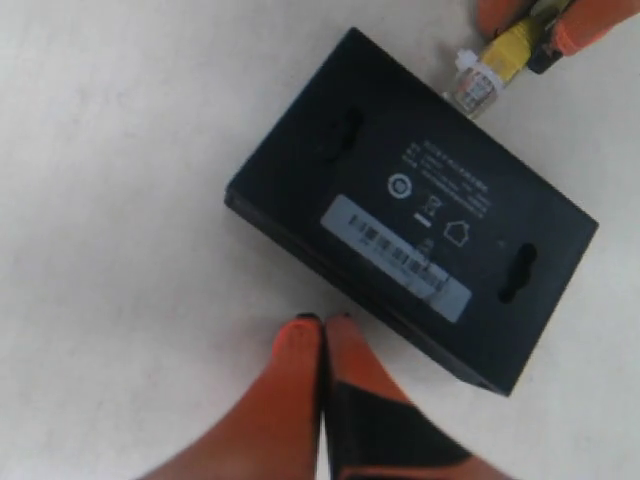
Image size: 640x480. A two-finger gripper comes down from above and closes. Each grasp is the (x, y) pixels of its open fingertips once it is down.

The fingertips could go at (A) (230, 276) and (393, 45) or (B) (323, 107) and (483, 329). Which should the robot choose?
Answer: A

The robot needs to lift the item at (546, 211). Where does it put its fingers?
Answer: [[296, 325], [466, 105]]

